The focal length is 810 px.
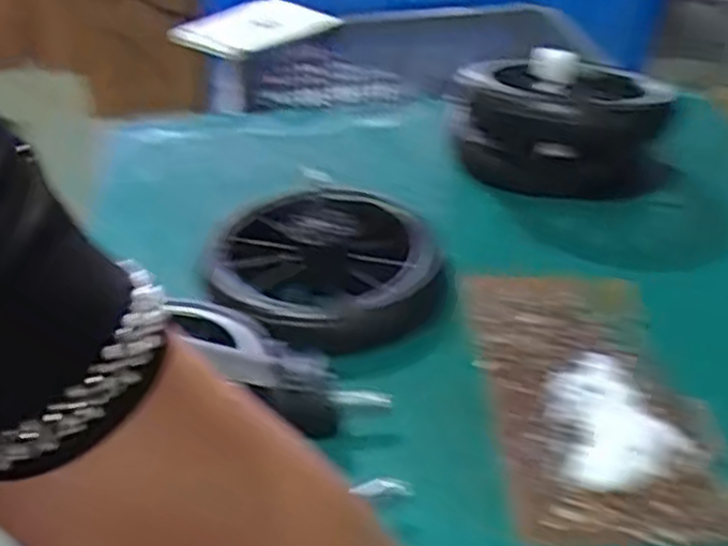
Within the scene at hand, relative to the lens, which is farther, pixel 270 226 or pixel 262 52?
pixel 262 52

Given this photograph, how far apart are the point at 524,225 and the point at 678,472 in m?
0.344

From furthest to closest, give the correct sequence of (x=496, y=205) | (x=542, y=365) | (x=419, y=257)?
(x=496, y=205)
(x=419, y=257)
(x=542, y=365)

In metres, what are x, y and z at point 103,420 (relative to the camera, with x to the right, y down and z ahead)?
(-0.077, 0.044, 0.238)

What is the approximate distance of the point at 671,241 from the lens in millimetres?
822

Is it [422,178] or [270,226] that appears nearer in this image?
[270,226]

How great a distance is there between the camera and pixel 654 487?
574 mm

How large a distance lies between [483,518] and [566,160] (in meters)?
0.444

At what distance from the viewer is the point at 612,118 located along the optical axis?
30.33 inches

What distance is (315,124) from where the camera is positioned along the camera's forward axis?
3.456ft

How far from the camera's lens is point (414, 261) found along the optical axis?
74.7 cm

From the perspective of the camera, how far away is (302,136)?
1020 millimetres

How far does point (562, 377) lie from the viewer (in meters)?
0.663

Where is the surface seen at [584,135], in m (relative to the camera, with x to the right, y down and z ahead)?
(0.216, -0.135, 0.806)

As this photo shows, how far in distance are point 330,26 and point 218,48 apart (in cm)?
18.4

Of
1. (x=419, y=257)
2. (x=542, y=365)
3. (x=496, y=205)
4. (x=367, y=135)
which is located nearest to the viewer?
(x=542, y=365)

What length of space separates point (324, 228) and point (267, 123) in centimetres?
35.0

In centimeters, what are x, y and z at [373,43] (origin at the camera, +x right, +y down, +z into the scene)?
(1.5, -37.4, 132.5)

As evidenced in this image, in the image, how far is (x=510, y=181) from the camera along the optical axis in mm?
920

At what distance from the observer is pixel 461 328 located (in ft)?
2.336

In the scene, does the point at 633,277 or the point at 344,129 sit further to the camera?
the point at 344,129

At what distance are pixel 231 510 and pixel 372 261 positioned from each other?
0.478 m

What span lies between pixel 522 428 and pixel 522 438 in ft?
0.033
